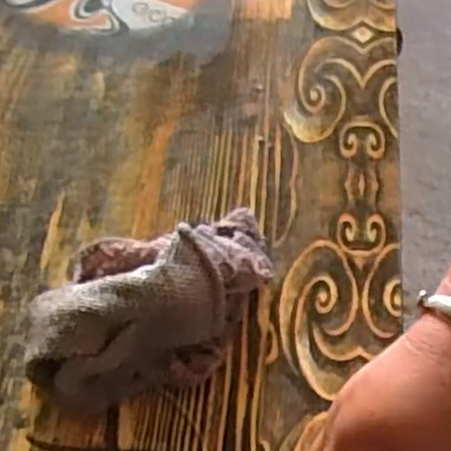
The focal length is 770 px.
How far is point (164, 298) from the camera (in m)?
0.390
